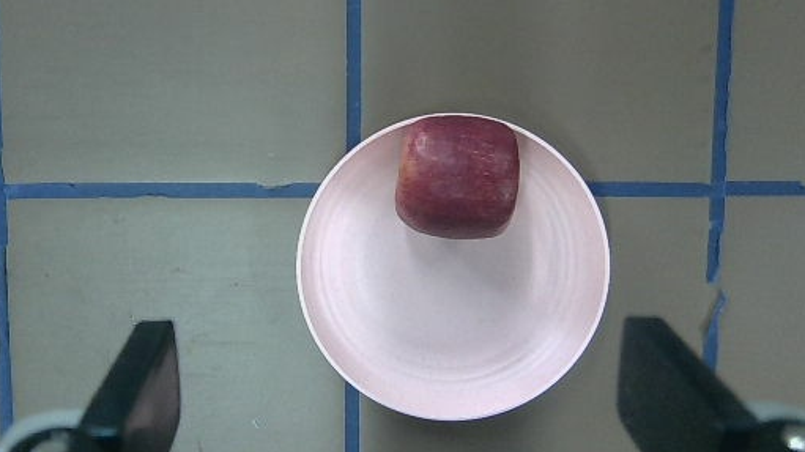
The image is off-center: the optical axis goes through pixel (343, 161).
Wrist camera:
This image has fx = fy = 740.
In m, how far is the apple from the fingertips along x, y and z, given camera axes x forward, y right, z down? Positive values mean it lies in that axis's positive direction from the fingertips.

(0.243, 0.051, -0.031)

